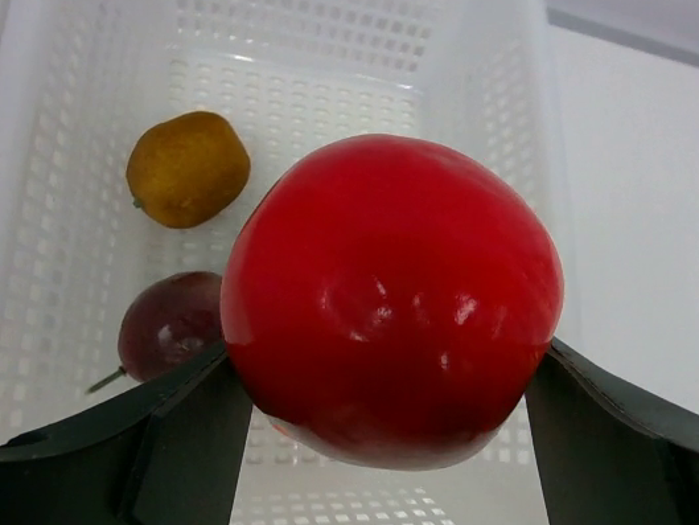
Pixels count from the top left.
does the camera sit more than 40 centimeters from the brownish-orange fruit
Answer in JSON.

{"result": false}

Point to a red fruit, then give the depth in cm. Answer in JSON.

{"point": [391, 296], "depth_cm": 9.5}

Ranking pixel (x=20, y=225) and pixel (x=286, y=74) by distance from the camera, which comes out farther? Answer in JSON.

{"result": "pixel (x=286, y=74)"}

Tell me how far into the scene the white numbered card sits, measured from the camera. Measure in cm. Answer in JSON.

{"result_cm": null}

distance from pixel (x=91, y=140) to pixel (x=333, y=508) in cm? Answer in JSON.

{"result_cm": 22.9}

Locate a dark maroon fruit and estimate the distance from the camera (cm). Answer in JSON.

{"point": [169, 328], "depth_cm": 25.0}

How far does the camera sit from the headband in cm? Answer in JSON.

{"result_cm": null}

